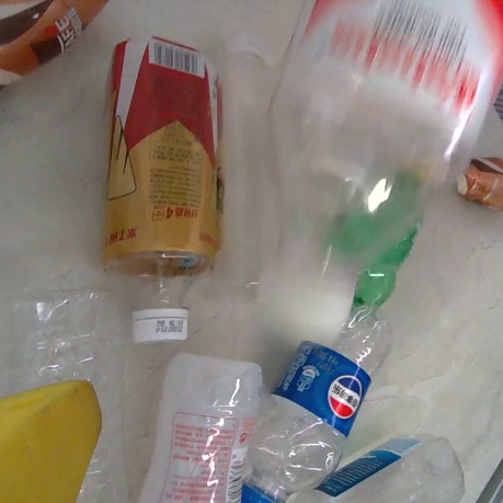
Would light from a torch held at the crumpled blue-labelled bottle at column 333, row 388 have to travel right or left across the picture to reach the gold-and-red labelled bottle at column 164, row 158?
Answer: left
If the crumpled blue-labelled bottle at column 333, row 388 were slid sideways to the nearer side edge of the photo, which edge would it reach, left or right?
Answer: right
